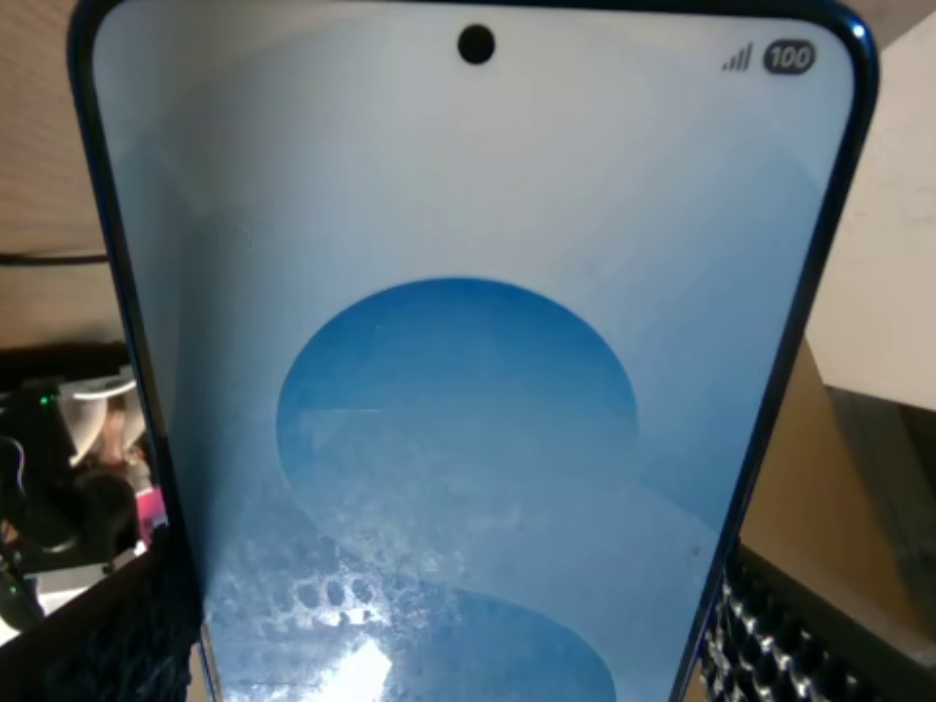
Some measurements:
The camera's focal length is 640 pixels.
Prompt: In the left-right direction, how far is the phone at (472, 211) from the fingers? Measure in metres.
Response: right by 0.003 m

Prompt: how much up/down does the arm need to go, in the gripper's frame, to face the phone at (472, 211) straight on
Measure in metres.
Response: up by 0.056 m

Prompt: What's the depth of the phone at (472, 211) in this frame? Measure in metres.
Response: ~0.067 m

